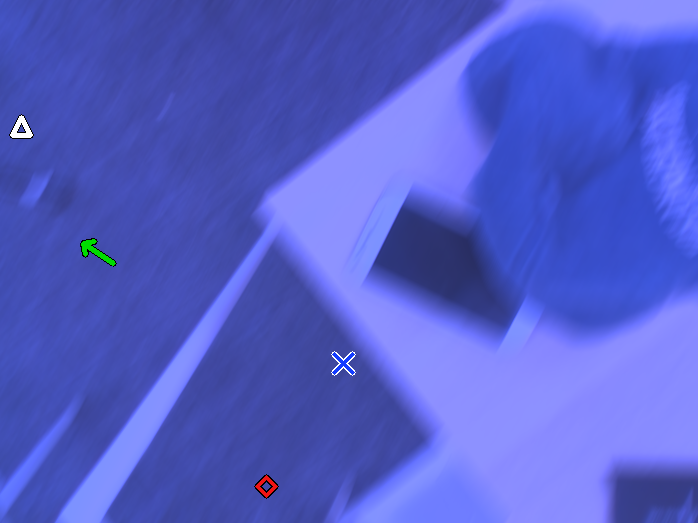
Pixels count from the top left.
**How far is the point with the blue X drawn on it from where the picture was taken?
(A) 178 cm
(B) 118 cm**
B

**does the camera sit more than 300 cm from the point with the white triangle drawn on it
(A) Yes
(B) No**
B

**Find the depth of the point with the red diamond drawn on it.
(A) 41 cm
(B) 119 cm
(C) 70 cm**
B

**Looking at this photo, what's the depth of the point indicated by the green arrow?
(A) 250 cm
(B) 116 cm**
B

